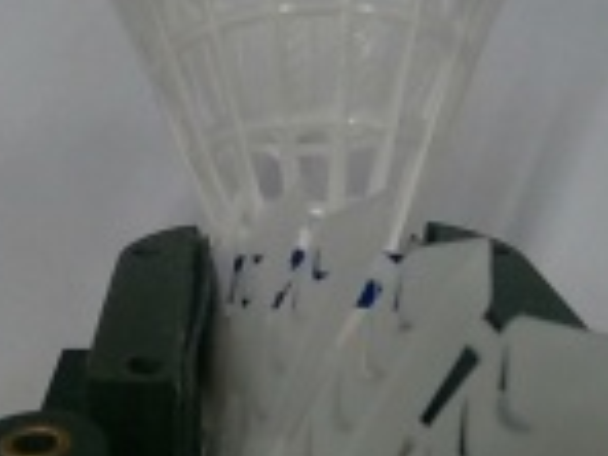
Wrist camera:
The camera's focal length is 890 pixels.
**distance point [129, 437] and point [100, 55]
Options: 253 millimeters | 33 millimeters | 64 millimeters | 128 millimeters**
128 millimeters

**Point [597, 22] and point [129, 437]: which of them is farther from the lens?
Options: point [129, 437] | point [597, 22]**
point [597, 22]

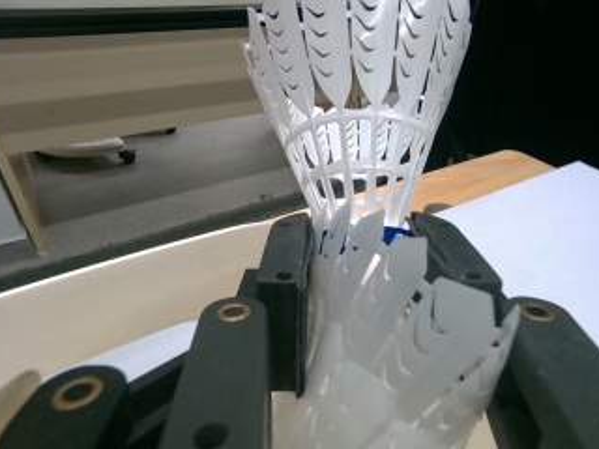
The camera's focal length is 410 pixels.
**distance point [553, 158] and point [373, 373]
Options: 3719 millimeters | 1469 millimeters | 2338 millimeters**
1469 millimeters

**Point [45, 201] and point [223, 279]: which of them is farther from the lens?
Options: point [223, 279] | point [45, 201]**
point [45, 201]

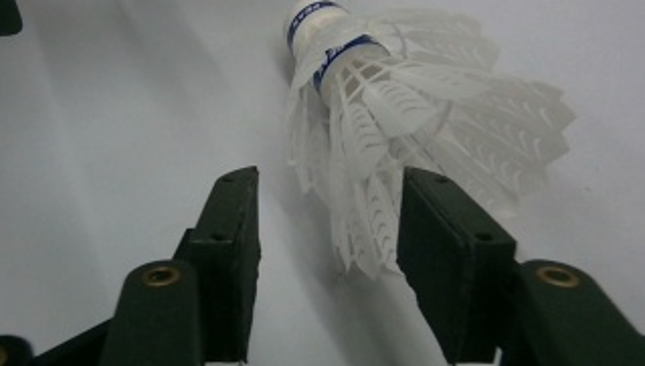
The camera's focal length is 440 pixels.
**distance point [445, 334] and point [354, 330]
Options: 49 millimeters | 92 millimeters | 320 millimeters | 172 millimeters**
49 millimeters

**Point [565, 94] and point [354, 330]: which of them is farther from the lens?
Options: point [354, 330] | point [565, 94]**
point [565, 94]

